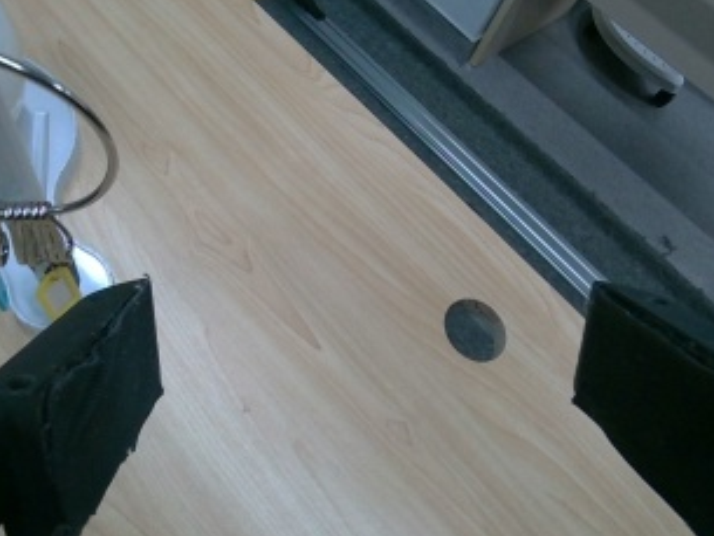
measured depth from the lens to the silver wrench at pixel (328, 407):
Not in the image.
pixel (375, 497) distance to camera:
12 inches.
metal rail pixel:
(481, 190)
